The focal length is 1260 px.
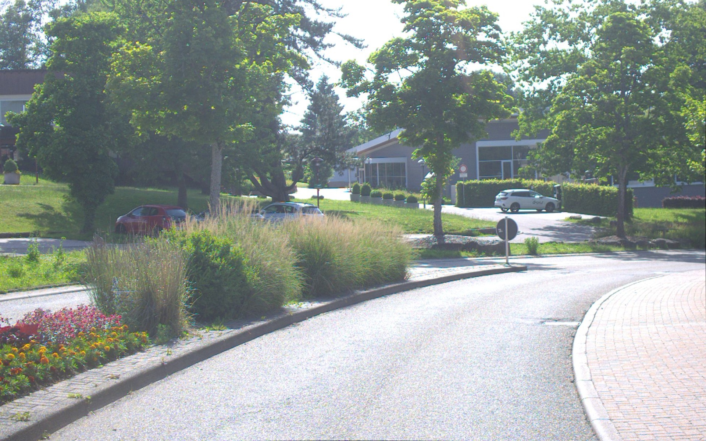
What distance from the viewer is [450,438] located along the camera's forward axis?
27.3 feet

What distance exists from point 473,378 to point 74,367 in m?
3.54

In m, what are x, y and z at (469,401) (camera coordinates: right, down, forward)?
(0.94, 1.45, 9.94)

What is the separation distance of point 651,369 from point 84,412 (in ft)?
17.5

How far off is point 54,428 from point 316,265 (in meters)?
10.9

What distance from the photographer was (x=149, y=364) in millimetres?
11144

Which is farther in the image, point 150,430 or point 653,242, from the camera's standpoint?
point 653,242

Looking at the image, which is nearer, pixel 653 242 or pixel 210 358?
pixel 210 358

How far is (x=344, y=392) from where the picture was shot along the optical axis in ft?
34.0

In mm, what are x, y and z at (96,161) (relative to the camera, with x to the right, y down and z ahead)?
(-10294, -2188, 50929)

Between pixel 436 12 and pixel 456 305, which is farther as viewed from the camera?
pixel 436 12

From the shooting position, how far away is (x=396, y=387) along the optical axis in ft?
35.1

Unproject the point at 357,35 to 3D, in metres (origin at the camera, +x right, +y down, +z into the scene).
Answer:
(0.42, -10.61, 74.62)

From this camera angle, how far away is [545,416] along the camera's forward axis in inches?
362

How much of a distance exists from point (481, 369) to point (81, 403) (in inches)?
166

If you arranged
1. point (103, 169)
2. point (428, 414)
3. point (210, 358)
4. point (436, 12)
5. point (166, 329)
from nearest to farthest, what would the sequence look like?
point (428, 414), point (210, 358), point (166, 329), point (436, 12), point (103, 169)

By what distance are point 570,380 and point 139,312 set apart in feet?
15.3

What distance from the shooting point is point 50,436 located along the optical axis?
8.07 meters

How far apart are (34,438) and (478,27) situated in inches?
1427

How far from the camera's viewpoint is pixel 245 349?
43.9 ft

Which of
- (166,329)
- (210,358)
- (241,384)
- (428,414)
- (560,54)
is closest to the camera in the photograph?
(428,414)

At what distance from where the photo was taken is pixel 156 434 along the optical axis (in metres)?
8.46

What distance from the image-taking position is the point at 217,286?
47.9 ft
